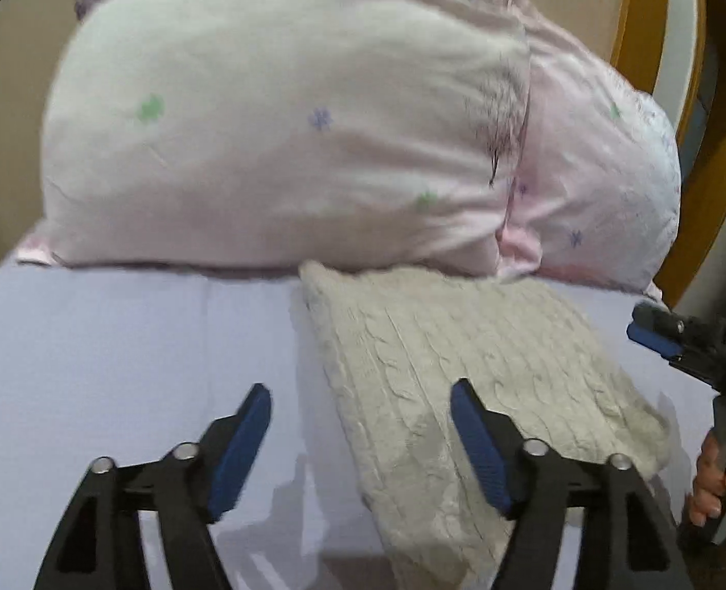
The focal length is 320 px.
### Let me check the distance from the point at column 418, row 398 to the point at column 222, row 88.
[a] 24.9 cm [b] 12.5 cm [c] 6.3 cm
[a]

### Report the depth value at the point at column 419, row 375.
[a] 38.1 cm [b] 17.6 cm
[b]

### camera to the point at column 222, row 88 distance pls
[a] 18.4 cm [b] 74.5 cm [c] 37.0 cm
[a]

